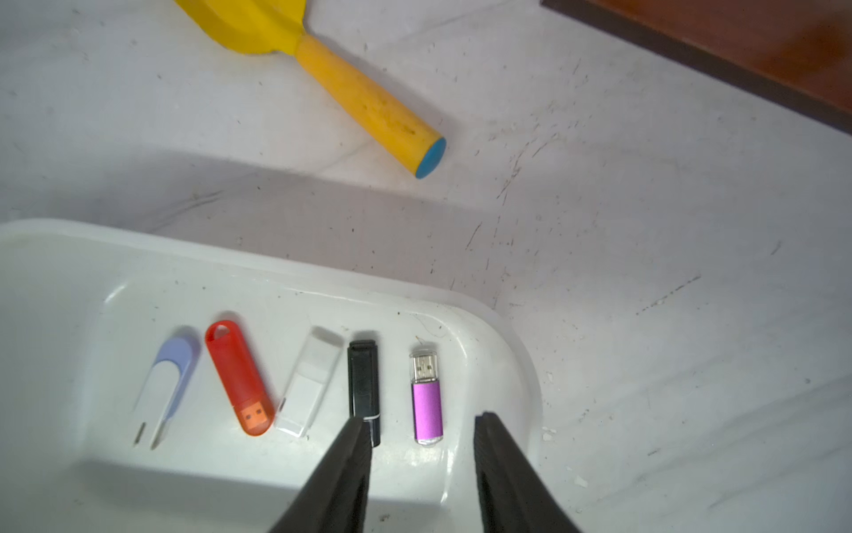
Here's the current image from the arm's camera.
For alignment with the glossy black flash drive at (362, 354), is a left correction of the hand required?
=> yes
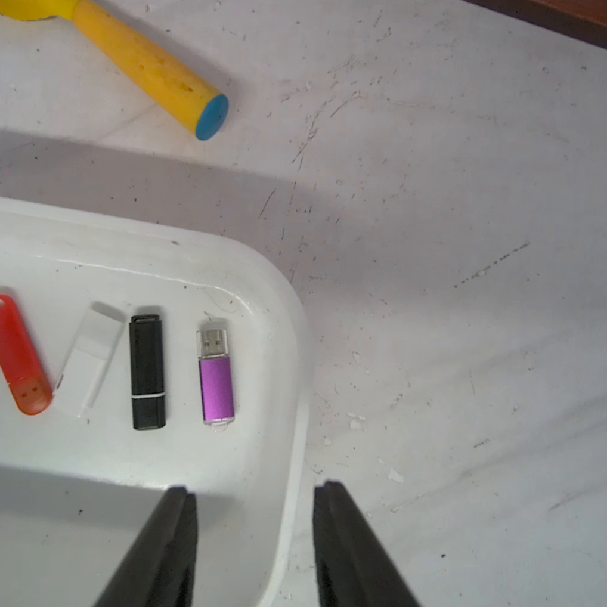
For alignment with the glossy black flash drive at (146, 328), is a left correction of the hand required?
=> yes
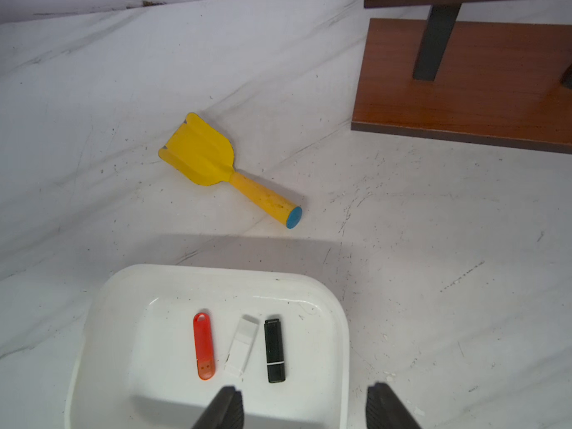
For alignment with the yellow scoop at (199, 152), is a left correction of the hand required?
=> yes
